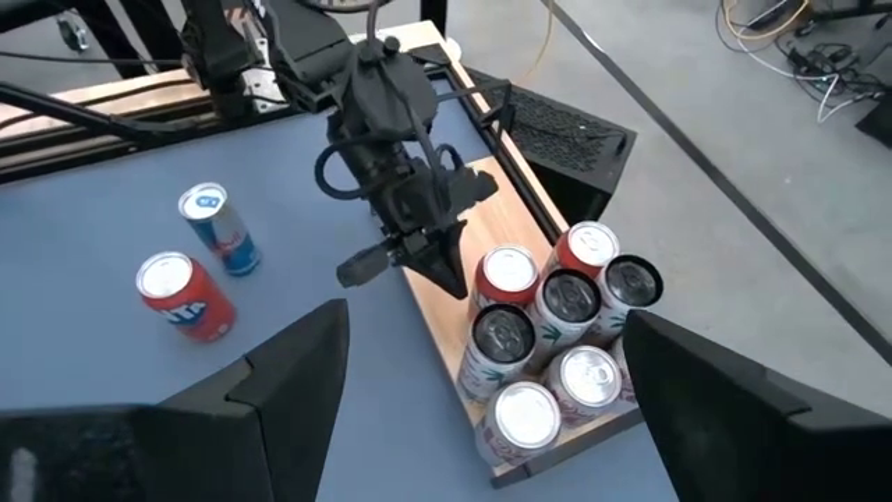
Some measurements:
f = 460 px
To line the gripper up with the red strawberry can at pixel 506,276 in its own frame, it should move 4.3 centimeters to the right and 11.4 centimeters down.
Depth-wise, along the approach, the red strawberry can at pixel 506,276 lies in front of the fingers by 29.6 centimeters.
